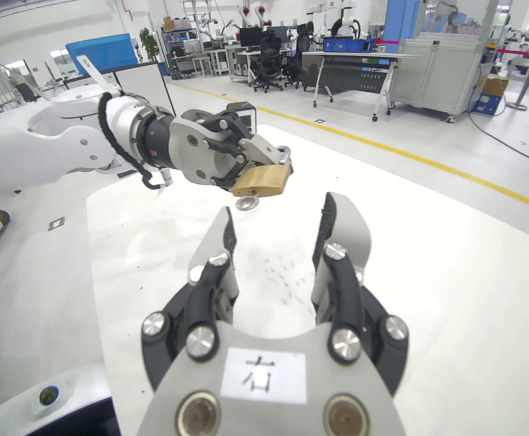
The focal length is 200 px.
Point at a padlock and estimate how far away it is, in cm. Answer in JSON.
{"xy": [260, 181], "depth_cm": 16.6}
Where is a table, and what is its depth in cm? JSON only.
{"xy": [413, 231], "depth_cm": 32.8}
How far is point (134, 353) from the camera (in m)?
0.24
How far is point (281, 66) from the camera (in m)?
4.51
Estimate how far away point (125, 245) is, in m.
0.37
